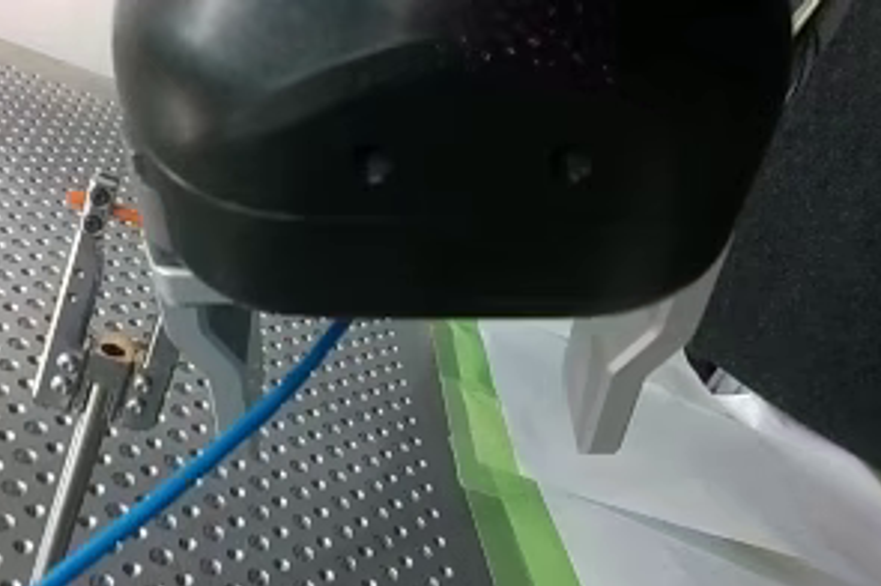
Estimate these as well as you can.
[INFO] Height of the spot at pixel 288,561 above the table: 0.000 m
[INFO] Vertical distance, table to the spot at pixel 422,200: 0.229 m
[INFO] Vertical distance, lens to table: 0.253 m
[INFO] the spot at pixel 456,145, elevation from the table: 0.235 m
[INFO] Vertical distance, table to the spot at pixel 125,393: 0.114 m
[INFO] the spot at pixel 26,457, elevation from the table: 0.000 m
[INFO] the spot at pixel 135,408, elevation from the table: 0.111 m
